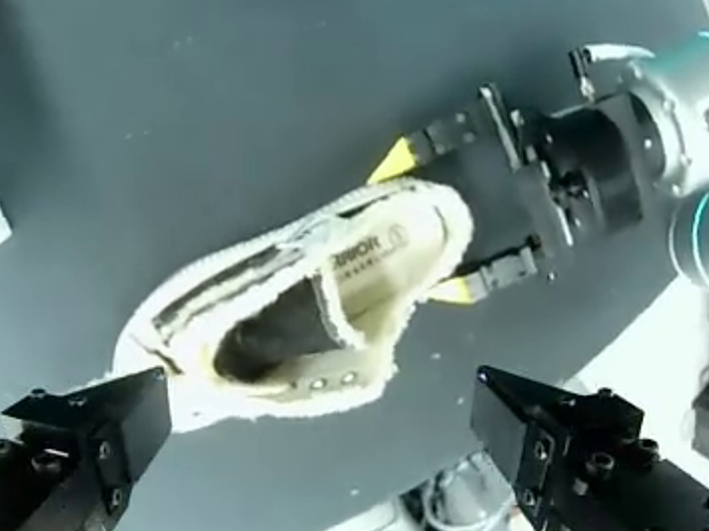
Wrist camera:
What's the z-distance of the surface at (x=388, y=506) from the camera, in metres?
0.949 metres
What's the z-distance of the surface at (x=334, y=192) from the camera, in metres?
0.293 metres
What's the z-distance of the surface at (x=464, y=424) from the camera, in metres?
0.349 metres
